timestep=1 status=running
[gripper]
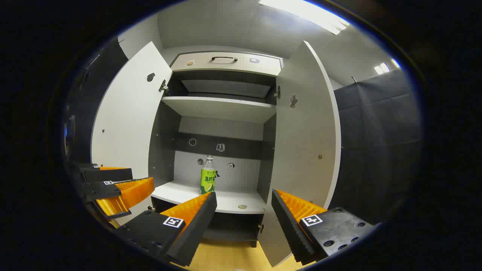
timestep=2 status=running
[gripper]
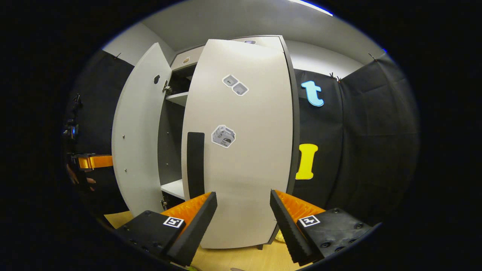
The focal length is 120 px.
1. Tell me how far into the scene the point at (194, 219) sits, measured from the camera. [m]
0.073 m
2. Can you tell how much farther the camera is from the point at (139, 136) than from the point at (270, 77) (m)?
0.041 m
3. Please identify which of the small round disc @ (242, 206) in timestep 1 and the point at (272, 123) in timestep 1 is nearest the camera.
the small round disc @ (242, 206) in timestep 1
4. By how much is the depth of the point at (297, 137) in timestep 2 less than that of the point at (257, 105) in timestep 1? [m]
0.170 m
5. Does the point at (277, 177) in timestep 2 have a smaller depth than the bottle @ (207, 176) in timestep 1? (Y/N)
Y
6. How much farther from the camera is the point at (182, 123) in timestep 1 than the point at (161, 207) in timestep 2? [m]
0.246 m
